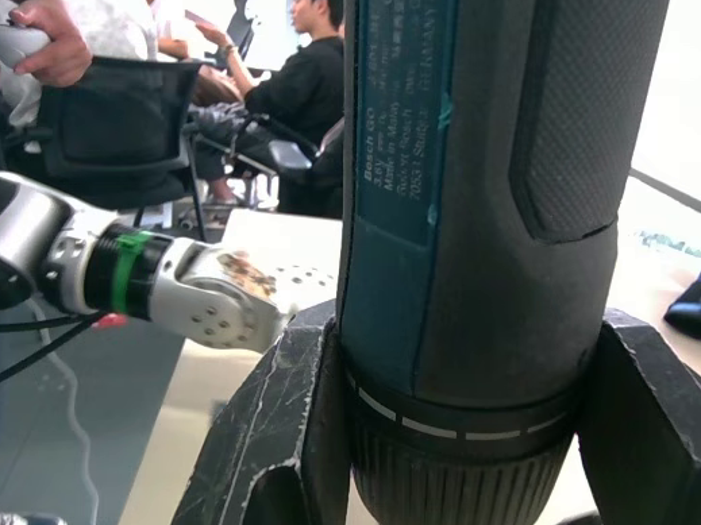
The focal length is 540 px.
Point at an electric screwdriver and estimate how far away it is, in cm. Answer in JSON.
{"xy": [503, 49], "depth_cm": 5.3}
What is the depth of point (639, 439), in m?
0.07
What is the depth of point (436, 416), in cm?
7.0
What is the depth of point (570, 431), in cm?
8.1
